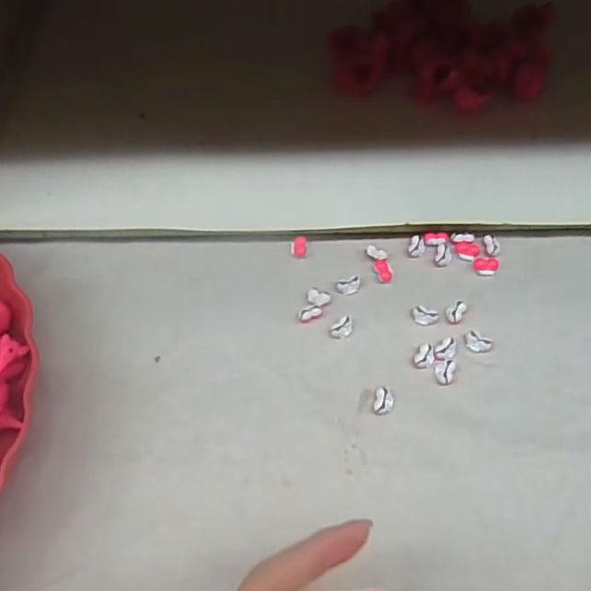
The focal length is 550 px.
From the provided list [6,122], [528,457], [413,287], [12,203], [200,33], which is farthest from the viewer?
[200,33]

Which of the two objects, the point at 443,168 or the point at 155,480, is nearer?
the point at 155,480

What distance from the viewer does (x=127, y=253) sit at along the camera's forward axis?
13.83 inches

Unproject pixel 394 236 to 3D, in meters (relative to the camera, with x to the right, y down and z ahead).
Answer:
(0.063, -0.038, 0.352)

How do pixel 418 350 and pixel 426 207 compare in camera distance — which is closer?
pixel 418 350

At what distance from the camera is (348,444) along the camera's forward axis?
0.290 meters

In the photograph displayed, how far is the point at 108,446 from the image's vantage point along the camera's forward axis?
11.53 inches

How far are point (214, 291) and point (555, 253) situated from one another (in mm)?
212

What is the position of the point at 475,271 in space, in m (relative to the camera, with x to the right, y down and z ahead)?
(0.110, -0.015, 0.339)

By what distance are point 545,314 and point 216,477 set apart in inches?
8.23

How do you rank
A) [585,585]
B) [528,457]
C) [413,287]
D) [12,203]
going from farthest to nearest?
1. [12,203]
2. [413,287]
3. [528,457]
4. [585,585]

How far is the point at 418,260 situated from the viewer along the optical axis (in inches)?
13.62

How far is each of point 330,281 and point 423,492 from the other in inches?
5.16

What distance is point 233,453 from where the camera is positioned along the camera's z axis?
28.7 cm

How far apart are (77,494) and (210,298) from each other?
127mm

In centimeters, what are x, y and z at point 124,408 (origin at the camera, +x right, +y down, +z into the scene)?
(-9.4, 6.2, 30.4)

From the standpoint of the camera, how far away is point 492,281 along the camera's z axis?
0.337 m

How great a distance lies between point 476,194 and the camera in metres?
0.462

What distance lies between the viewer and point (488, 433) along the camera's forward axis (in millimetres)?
292

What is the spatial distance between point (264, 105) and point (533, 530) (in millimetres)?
469

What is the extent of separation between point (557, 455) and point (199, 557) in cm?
18.5

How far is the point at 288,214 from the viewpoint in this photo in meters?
0.479

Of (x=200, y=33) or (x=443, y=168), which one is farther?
(x=200, y=33)
